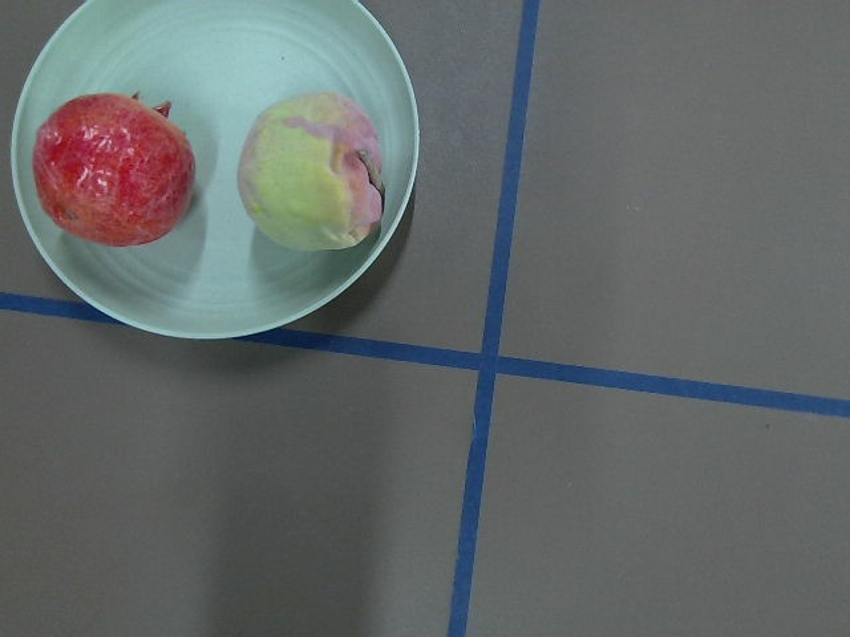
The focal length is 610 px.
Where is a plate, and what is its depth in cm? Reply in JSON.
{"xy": [222, 59], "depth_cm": 37.6}
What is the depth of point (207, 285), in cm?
35.8
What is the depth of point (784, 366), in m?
0.362
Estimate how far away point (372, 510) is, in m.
0.350
